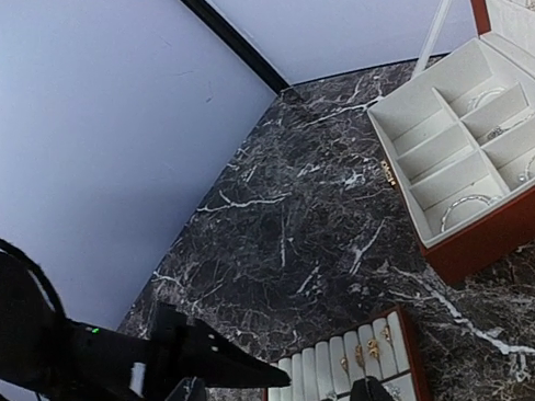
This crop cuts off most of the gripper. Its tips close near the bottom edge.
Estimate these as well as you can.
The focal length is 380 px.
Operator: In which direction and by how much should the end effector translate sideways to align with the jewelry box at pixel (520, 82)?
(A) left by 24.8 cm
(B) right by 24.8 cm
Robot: B
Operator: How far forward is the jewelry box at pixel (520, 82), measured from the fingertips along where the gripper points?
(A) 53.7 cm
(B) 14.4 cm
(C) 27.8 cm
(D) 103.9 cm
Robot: C
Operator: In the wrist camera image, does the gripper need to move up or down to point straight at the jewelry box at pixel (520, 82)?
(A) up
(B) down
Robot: A
